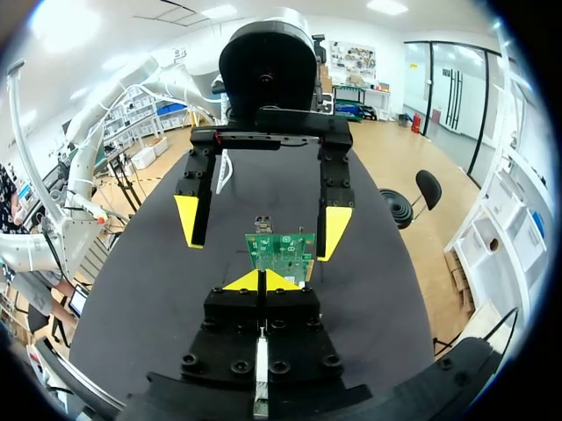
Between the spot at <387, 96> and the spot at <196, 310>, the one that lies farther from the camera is the spot at <387, 96>.
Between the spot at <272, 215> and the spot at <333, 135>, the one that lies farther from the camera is the spot at <272, 215>.
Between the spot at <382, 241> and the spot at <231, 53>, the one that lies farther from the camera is the spot at <382, 241>.
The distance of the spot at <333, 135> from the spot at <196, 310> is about 299 millimetres.
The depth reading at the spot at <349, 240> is 323 millimetres.
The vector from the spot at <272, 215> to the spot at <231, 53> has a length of 335 millimetres.
